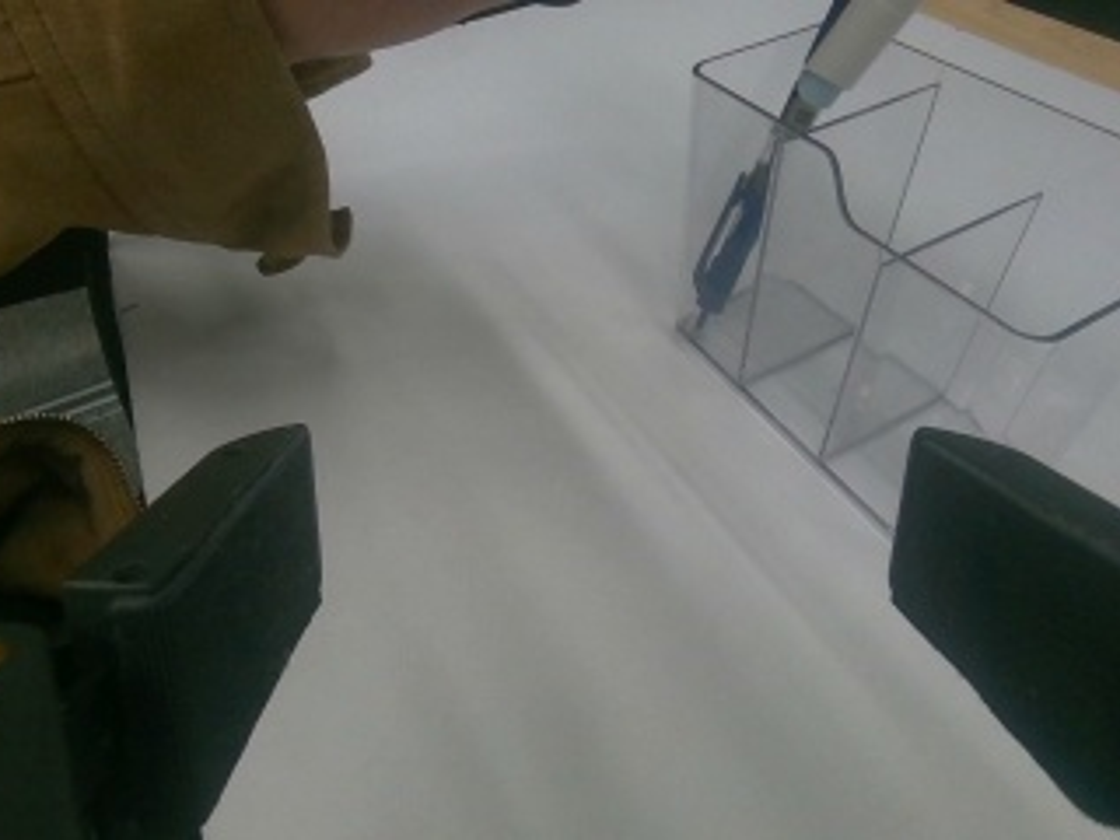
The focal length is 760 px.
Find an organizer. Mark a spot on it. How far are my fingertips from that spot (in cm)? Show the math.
Where the fingertips would meet: at (581, 464), depth: about 11.2 cm
Organizer: at (978, 253), depth: about 20.8 cm
Ahead = object depth - fingertip depth = 20.8 - 11.2 = 9.6 cm
Right of the fingertips: about 11.7 cm
Down from the fingertips: about -5.2 cm
Distance = sqrt(ahead^2 + right^2 + down^2) = sqrt(9.6^2 + 11.7^2 + (-5.2)^2) = 16.0 cm
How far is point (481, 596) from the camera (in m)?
0.228
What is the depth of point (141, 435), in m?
0.285
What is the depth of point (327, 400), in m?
0.290
